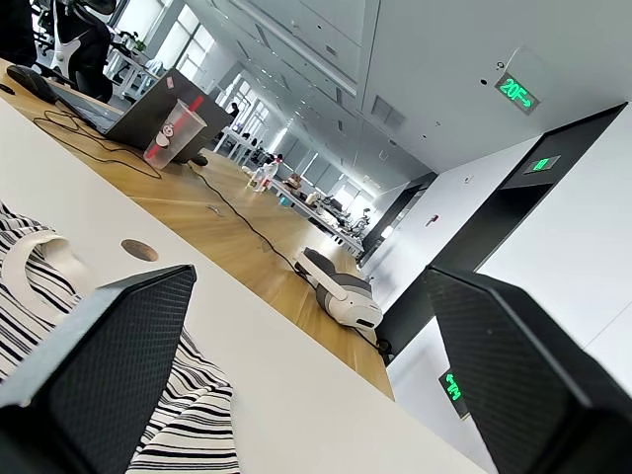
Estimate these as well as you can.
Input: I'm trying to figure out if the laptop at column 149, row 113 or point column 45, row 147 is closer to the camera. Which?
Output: point column 45, row 147
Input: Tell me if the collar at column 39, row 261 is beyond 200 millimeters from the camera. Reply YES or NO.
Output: YES
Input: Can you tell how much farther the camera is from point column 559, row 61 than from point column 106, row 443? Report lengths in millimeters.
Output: 1842 millimeters
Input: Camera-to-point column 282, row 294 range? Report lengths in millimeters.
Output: 620 millimeters
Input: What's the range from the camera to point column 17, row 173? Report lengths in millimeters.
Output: 375 millimeters
